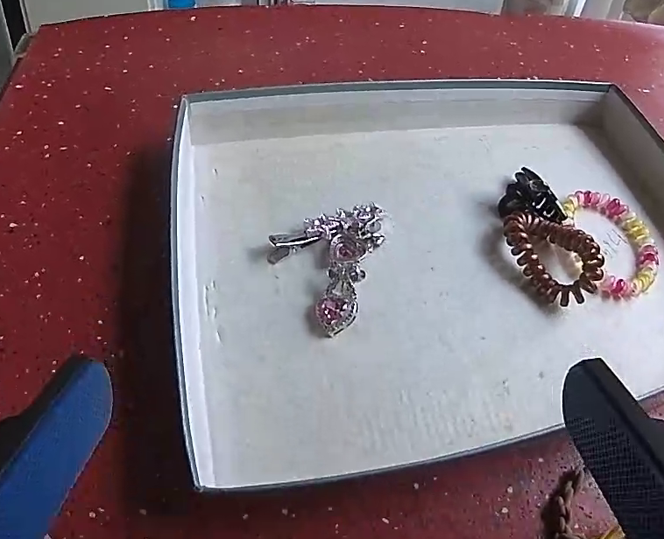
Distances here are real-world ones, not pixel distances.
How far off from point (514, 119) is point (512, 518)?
0.25m

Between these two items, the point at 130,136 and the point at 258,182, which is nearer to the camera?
the point at 258,182

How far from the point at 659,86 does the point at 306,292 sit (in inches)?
15.12

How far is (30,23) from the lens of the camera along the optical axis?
0.84 metres

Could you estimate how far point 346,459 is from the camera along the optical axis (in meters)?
0.20

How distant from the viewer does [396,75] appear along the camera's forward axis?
1.204 ft

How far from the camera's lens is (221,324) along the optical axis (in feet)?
0.78

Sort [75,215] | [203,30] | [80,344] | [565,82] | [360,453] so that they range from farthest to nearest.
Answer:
[203,30]
[565,82]
[75,215]
[80,344]
[360,453]

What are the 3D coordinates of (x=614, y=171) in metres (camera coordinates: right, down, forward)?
(0.187, -0.061, 0.319)

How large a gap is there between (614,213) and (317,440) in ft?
0.70

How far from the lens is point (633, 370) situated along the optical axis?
9.12 inches

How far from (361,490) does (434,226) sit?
14.0 centimetres

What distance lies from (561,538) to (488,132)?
0.805 feet

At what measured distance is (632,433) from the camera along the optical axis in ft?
0.27

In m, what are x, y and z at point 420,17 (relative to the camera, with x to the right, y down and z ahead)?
(0.078, -0.218, 0.430)

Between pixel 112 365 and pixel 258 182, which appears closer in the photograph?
pixel 112 365

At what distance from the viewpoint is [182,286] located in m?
0.22

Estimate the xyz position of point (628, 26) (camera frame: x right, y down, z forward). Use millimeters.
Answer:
(317, -249, 469)

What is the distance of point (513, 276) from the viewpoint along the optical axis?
0.855 ft

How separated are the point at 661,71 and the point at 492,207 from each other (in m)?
0.30

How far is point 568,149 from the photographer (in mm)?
328

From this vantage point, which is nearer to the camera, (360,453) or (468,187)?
(360,453)

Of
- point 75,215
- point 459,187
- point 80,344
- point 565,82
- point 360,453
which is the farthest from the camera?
point 565,82
